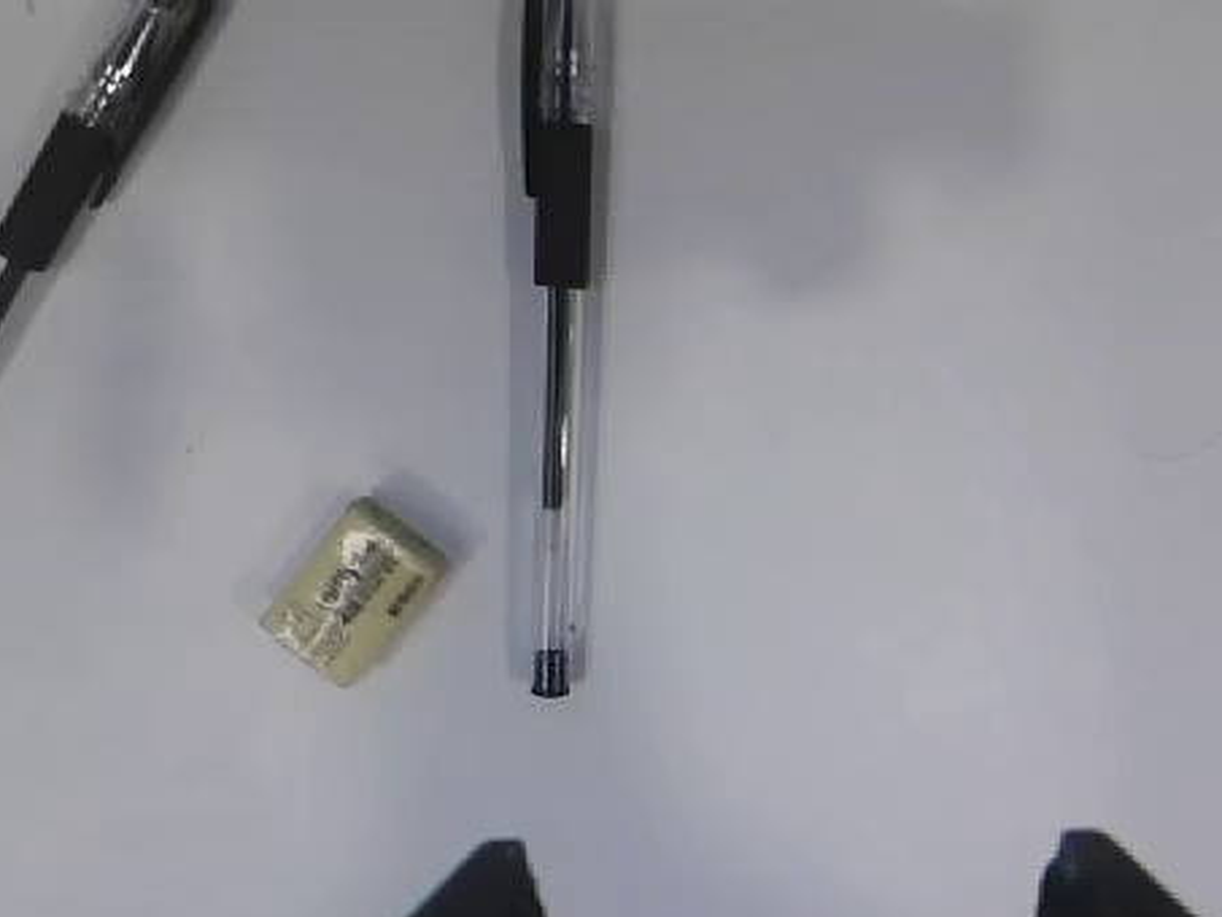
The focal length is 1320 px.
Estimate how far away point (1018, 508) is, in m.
0.268
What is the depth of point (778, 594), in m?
0.274
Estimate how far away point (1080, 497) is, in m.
0.268
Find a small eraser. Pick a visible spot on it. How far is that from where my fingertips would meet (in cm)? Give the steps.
Where the fingertips would meet: pixel (783, 873), depth: about 12.1 cm
Small eraser: pixel (349, 605), depth: about 26.4 cm
Forward = object depth - fingertip depth = 26.4 - 12.1 = 14.3 cm
Right of the fingertips: about -8.8 cm
Down from the fingertips: about -2.4 cm
Distance = sqrt(forward^2 + right^2 + down^2) = sqrt(14.3^2 + (-8.8)^2 + (-2.4)^2) = 17.0 cm
